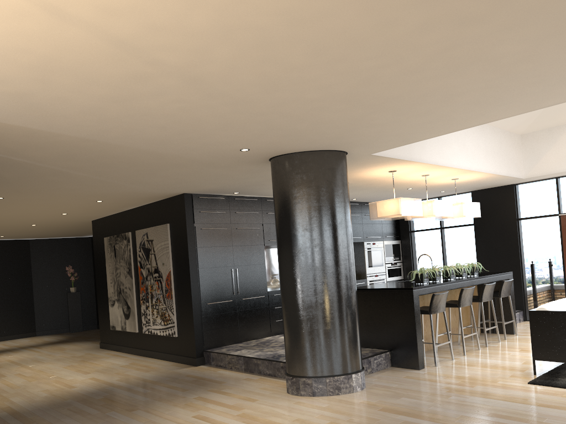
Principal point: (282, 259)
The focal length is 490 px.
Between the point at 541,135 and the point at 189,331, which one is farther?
the point at 541,135

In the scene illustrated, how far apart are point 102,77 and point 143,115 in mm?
779

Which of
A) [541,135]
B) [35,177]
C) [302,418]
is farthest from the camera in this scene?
[541,135]

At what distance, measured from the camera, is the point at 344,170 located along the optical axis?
5578 mm

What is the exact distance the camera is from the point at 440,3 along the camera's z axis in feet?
7.95

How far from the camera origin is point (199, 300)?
305 inches

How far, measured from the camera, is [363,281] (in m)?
10.6

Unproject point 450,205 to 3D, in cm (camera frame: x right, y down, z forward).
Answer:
(265, -84, 769)

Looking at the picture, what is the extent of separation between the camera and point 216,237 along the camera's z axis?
8.03 m

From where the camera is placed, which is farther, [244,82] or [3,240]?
[3,240]

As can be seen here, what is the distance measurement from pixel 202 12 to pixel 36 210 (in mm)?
7159

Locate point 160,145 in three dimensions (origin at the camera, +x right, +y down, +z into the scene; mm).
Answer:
(-1184, -1097, 4720)

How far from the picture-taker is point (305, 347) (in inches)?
215

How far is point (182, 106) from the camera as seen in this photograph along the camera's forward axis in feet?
12.0

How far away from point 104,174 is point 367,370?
13.3 feet

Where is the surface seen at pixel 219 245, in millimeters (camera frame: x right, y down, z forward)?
(-1046, -211, 8063)

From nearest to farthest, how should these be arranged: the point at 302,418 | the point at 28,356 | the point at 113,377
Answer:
the point at 302,418 < the point at 113,377 < the point at 28,356

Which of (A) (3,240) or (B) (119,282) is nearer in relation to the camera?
(B) (119,282)

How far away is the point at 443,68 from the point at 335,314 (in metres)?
2.92

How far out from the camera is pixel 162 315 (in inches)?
327

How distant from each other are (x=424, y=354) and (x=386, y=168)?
273 centimetres

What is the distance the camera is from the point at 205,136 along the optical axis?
14.8 ft

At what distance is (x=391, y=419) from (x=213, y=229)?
4.56 m
